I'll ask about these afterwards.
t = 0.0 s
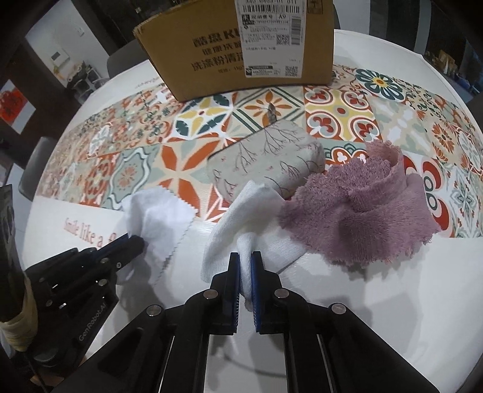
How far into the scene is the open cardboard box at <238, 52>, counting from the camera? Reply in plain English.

In this image, the depth of the open cardboard box at <238, 52> is roughly 163 mm.

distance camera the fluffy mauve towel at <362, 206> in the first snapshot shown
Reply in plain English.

The fluffy mauve towel at <362, 206> in the first snapshot shown has a depth from the camera of 103 mm.

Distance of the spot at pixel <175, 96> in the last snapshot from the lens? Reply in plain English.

The spot at pixel <175, 96> in the last snapshot has a depth from the camera of 231 mm.

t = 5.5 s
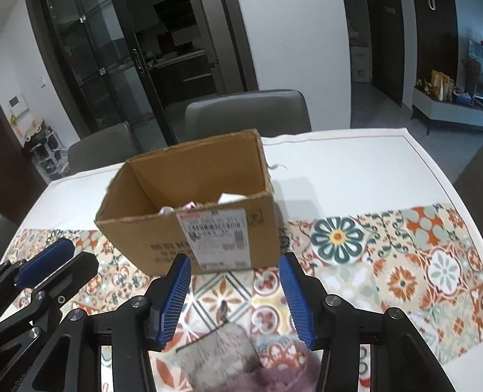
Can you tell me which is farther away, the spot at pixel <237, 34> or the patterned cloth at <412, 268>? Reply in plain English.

Of the spot at pixel <237, 34> and the patterned cloth at <412, 268>, the one sitting further away is the spot at pixel <237, 34>.

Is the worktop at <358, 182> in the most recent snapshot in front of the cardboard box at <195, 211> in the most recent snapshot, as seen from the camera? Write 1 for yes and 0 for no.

0

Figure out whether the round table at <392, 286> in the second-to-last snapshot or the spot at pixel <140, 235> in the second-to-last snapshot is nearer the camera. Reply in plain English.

Of the two, the spot at pixel <140, 235> in the second-to-last snapshot and the round table at <392, 286> in the second-to-last snapshot, the one nearest the camera is the round table at <392, 286> in the second-to-last snapshot.

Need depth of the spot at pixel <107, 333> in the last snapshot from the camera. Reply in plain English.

The spot at pixel <107, 333> in the last snapshot appears at a camera distance of 62 mm.

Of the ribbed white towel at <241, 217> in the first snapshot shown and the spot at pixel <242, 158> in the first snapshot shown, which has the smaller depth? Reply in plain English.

Between the ribbed white towel at <241, 217> in the first snapshot shown and the spot at pixel <242, 158> in the first snapshot shown, the lens is nearest to the ribbed white towel at <241, 217> in the first snapshot shown.

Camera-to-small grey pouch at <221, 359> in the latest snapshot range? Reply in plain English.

The camera sees the small grey pouch at <221, 359> in the latest snapshot at a depth of 218 mm.

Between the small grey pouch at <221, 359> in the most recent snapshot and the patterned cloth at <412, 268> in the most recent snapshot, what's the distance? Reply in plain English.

Taking depth into account, the small grey pouch at <221, 359> in the most recent snapshot and the patterned cloth at <412, 268> in the most recent snapshot are 301 mm apart.

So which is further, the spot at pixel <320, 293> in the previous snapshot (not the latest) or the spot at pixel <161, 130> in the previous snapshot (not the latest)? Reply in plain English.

Of the pair the spot at pixel <320, 293> in the previous snapshot (not the latest) and the spot at pixel <161, 130> in the previous snapshot (not the latest), the one farther out is the spot at pixel <161, 130> in the previous snapshot (not the latest).

